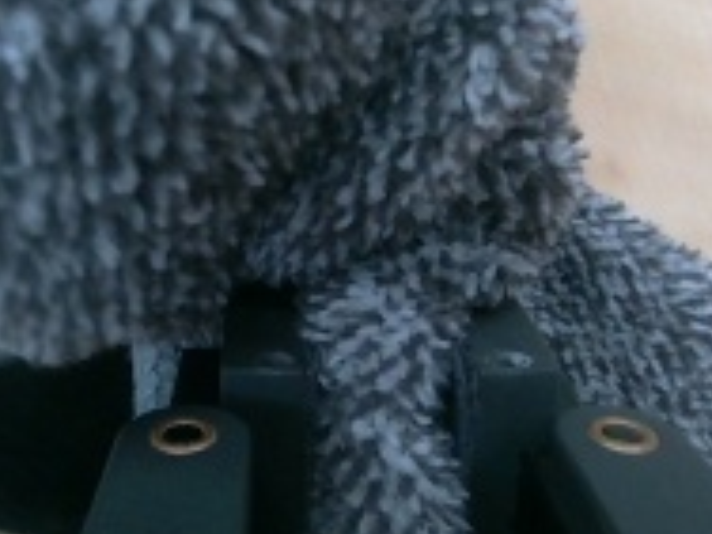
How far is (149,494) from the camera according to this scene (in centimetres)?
6.3

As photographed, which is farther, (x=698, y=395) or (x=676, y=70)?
(x=676, y=70)

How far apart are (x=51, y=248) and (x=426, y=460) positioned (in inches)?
1.63

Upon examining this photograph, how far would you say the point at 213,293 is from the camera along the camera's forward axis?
0.291ft

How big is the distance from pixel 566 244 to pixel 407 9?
4.1 cm

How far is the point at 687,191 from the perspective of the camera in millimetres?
180

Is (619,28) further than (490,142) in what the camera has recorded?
Yes

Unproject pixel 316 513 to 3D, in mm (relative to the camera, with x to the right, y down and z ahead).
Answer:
(-4, 23, 79)

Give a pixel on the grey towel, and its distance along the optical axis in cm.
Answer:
[187, 89], 7.4 cm

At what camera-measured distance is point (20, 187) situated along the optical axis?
0.244ft

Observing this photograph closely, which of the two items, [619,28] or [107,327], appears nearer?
[107,327]

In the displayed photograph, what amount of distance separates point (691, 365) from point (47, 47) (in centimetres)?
7.7

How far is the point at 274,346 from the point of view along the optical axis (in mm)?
79

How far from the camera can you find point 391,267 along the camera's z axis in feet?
0.285

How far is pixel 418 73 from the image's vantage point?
8.3cm

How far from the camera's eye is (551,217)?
91 millimetres

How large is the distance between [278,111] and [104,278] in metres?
0.024

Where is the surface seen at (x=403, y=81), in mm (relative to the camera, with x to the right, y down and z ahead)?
(5, -19, 83)
